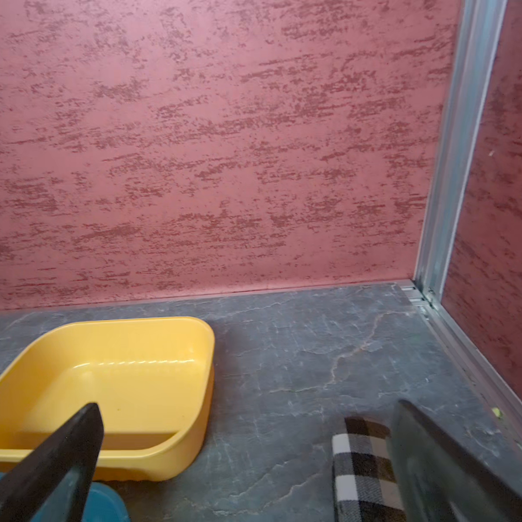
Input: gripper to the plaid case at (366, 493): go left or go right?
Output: Right
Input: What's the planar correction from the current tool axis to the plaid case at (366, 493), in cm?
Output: Right by 9.4 centimeters, then down by 16.1 centimeters
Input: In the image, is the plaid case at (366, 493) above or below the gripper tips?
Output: Below
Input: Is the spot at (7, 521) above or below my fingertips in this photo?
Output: Below
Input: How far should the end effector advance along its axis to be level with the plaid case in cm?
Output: 6.1 centimeters
